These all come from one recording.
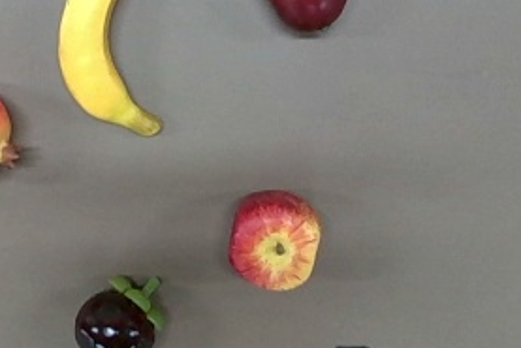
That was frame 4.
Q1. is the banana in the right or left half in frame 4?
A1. left

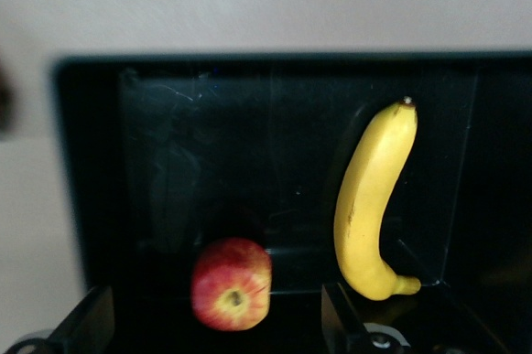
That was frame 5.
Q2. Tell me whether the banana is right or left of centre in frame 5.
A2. right

